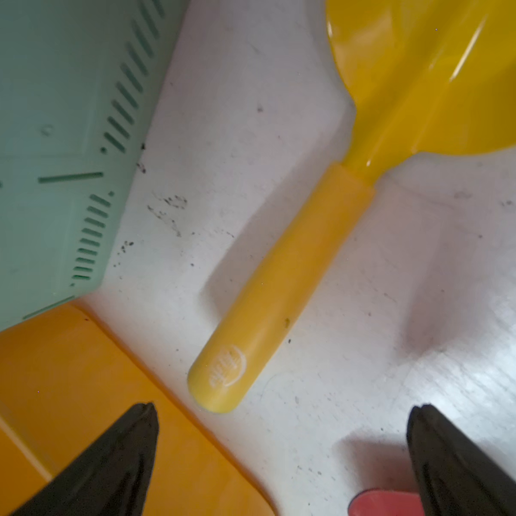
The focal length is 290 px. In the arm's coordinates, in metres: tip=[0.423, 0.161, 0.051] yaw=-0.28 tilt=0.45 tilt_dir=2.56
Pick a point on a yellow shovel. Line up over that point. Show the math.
Yellow shovel: at (464, 76)
Spot straight below the gripper: (328, 351)
Offset right in the image ≈ 0.035 m
Offset up in the image ≈ 0.098 m
Image right, in the arm's axes = (cos(yaw), sin(yaw)) = (cos(-0.28), sin(-0.28)) = (0.961, -0.276)
Image up, in the arm's axes = (-sin(yaw), cos(yaw)) = (0.276, 0.961)
Move = offset right × image right + offset up × image up = 0.035 × (0.961, -0.276) + 0.098 × (0.276, 0.961) = (0.061, 0.085) m
Goal = tip + move = (0.423, 0.161) + (0.061, 0.085) = (0.484, 0.246) m
Length of the move = √(0.061² + 0.085²) = 0.105 m
Lined up to begin with (within 0.02 m)? 0.105 ≥ 0.02, so no
